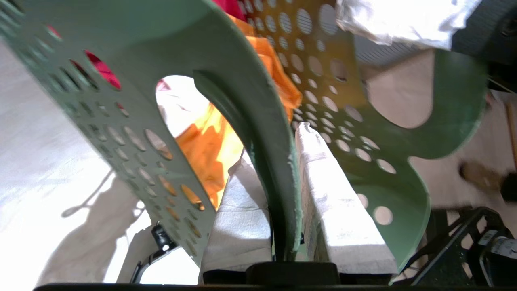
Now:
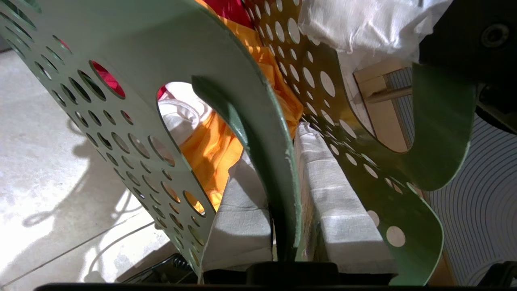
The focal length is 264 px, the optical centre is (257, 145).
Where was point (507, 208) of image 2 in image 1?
out of view
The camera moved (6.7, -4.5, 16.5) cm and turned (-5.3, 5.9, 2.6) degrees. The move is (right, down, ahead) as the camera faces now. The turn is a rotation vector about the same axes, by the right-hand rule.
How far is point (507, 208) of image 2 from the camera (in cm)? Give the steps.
Same point in image 1: out of view, so can't triangulate
Depth ≈ 59.7 cm
